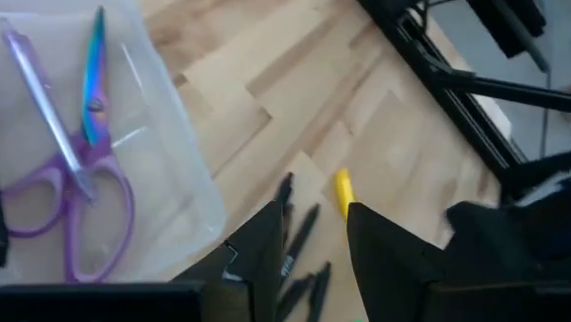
Operator: From this vantage point, how far off is the point at (484, 114)? Round it. Say it as you would aloud.
Robot: fifty-six centimetres
Operator: From this vantage point, how far off is the point at (273, 73)? Round it. Say it as you would aloud.
Robot: thirty-five centimetres
Operator: From this vantage point, how far off is the point at (297, 171)? Round it. Say it as you would aloud.
Robot: thirty-three centimetres
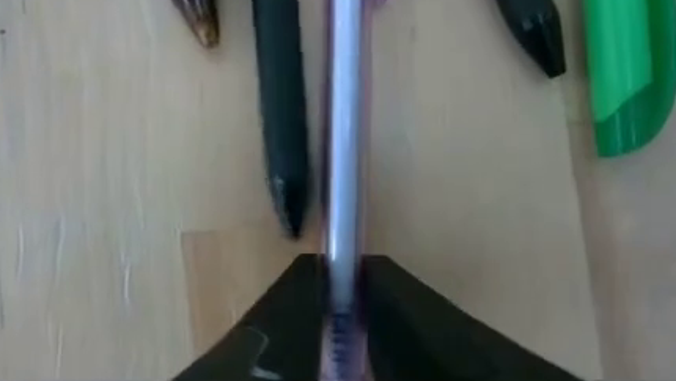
Operator: From this vantage point, how far off is the point at (461, 362)? Round it. Say it as you would aloud.
Robot: six centimetres
Operator: From this vantage point, how far off is the point at (428, 134)? Round it. Say it as you would aloud.
Robot: ten centimetres
Operator: From this vantage point, how far off is the point at (335, 140)? Round it. Say it as you would aloud.
Robot: nine centimetres
